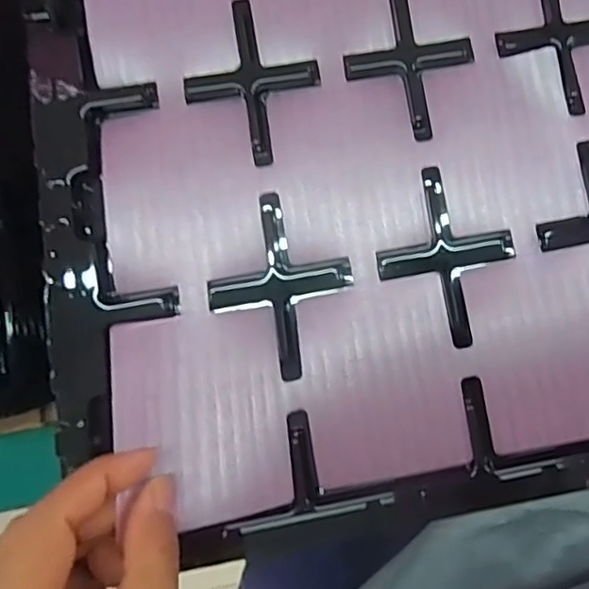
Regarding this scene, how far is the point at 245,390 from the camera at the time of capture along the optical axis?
0.292m

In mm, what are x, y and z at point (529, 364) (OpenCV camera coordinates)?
(112, 34, 277)

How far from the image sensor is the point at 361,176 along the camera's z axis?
11.52 inches

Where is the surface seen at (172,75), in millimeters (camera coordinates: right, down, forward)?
(-61, -112, 308)

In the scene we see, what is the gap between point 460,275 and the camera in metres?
0.293

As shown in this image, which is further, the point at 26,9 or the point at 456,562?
the point at 456,562

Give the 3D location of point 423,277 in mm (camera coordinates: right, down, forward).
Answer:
(63, -8, 286)

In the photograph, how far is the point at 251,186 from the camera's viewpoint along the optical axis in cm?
30.0

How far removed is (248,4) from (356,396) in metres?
0.205

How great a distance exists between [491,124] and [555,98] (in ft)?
0.122

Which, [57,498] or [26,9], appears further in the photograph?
[26,9]

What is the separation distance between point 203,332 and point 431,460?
0.121m

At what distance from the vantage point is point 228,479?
284 mm

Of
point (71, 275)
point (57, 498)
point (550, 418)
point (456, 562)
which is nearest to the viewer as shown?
point (57, 498)

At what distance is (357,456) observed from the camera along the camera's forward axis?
0.950 ft

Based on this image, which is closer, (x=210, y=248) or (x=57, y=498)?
(x=57, y=498)

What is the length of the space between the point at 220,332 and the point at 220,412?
1.39 inches

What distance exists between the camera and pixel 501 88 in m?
0.285

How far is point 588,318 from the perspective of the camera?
271 mm

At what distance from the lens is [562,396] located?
27.5cm

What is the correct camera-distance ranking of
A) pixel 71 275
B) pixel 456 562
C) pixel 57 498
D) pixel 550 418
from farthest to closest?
pixel 456 562 → pixel 71 275 → pixel 550 418 → pixel 57 498

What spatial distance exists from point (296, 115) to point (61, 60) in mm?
117

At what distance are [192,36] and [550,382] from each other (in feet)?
0.816
